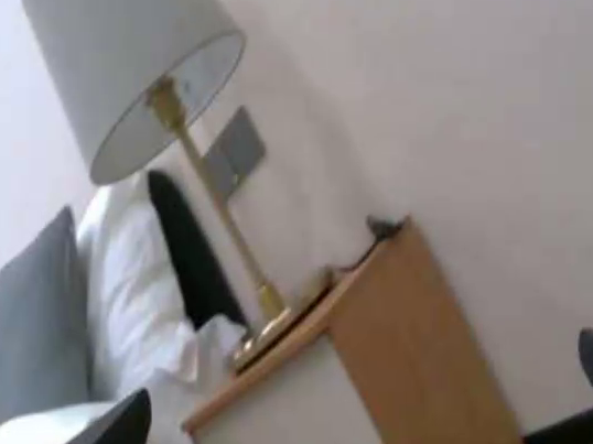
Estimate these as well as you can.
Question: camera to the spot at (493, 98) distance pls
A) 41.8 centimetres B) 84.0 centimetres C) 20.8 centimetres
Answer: B

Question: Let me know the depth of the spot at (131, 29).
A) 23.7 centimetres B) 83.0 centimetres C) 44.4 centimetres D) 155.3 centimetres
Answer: B

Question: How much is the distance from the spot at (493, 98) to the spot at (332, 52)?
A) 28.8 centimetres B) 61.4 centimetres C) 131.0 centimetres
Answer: A

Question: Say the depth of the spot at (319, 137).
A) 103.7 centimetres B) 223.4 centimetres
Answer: A

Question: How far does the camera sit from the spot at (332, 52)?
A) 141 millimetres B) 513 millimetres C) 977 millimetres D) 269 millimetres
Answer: C

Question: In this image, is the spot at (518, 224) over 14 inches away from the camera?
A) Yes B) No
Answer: A

